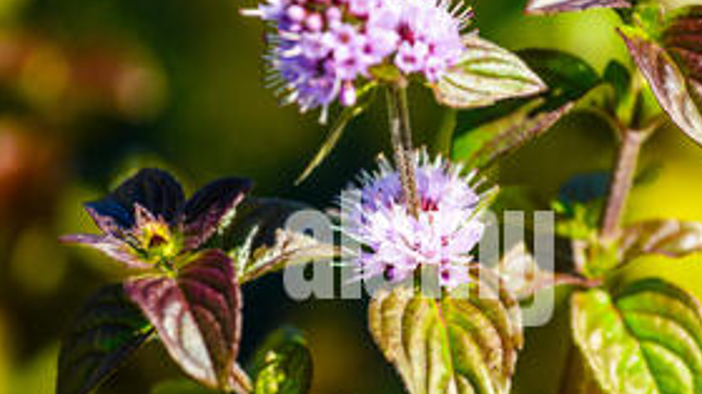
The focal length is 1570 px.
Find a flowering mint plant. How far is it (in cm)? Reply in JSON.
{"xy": [434, 282], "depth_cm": 21.0}
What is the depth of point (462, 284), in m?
0.21
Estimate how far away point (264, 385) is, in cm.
22.0
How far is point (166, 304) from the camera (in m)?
0.20
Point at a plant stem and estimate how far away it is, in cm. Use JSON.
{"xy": [570, 375], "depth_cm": 23.6}
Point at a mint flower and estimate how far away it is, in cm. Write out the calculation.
Location: (354, 26)
Edges: (246, 13), (467, 21)
Size in pixels = √((467 - 246)² + (21 - 13)²) = 221 px
Actual size ≈ 2.7 cm
Distance = focal length · actual size / size in pixels = 1570 · 2.7 / 221 = 19.2 cm
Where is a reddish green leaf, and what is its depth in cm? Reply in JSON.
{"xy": [650, 362], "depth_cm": 21.8}
